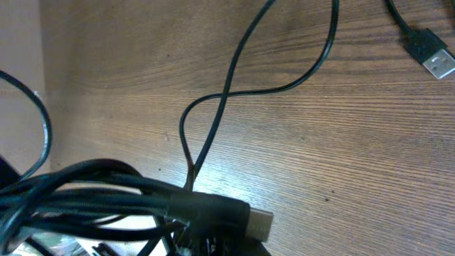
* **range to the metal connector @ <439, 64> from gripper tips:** 0.156 m
